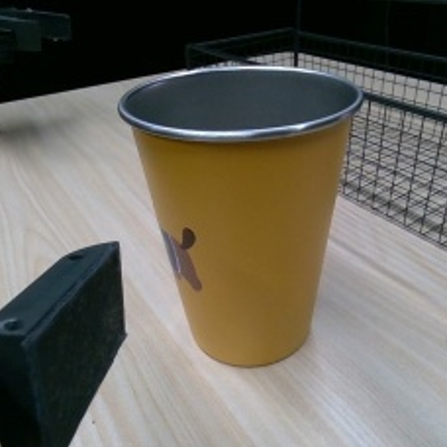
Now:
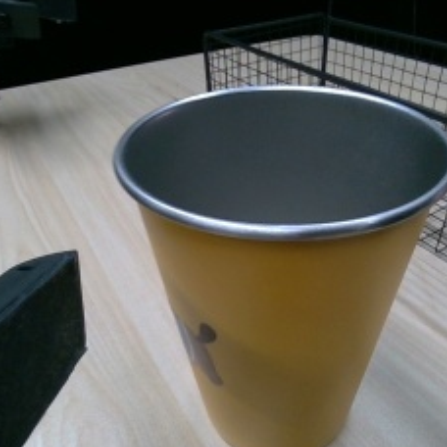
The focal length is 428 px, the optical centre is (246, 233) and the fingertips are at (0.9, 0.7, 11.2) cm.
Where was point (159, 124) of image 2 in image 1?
[150, 90]
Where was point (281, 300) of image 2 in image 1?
[242, 197]
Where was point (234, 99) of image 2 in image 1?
[208, 76]
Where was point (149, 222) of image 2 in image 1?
[142, 145]
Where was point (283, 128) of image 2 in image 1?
[247, 99]
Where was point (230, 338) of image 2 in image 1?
[206, 240]
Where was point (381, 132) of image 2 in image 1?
[318, 95]
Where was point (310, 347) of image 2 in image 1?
[267, 243]
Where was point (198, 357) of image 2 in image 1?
[183, 266]
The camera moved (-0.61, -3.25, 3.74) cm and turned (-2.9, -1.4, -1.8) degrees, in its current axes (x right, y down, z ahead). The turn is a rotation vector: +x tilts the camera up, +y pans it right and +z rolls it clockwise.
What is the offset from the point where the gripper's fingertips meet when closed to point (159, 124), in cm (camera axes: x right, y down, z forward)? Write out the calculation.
Match in image 1: (150, 90)
Lens distortion: small
With the camera's turn undone = (150, 90) rotated by (2.9, 1.4, 1.8) degrees = (164, 63)
Parallax in y = 63 - 124 = -61 px
Pixels from centre = 63 - 233 = -170 px
Depth = (focal length * move down - pixels from centre * move ahead) / parallax = (428 * (-3.25) - (-170) * 3.74) / (-61) = (-1391 - (-635.8)) / (-61) = -755.2 / (-61) = 12.4 cm
Right of the camera = (x - centre x) * depth / focal length = (159 - 246) * 12.4 / 428 = -2.5 cm
Down from the camera = (y - centre y) * depth / focal length = (124 - 233) * 12.4 / 428 = -3.2 cm
From the fingertips = (right, down, depth) - fingertips = (-2.5, -3.2, 12.4) - (0.9, 0.7, 11.2) = (-3.4, -3.9, 1.2) cm
If I closed now, would that point be between the fingertips? no
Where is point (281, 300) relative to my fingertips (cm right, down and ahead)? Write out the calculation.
Match in image 1: (242, 197)
Lens distortion: small
With the camera's turn undone = (242, 197) rotated by (2.9, 1.4, 1.8) degrees = (254, 175)
Parallax in y = 175 - 300 = -125 px
Pixels from centre = 175 - 233 = -58 px
Depth = (focal length * move down - pixels from centre * move ahead) / parallax = (428 * (-3.25) - (-58) * 3.74) / (-125) = (-1391 - (-216.92)) / (-125) = -1174.08 / (-125) = 9.4 cm
Right of the camera = (x - centre x) * depth / focal length = (281 - 246) * 9.4 / 428 = 0.8 cm
Down from the camera = (y - centre y) * depth / focal length = (300 - 233) * 9.4 / 428 = 1.5 cm
From the fingertips = (right, down, depth) - fingertips = (0.8, 1.5, 9.4) - (0.9, 0.7, 11.2) = (-0.1, 0.8, -1.8) cm
If I closed now, would that point be between the fingertips? yes
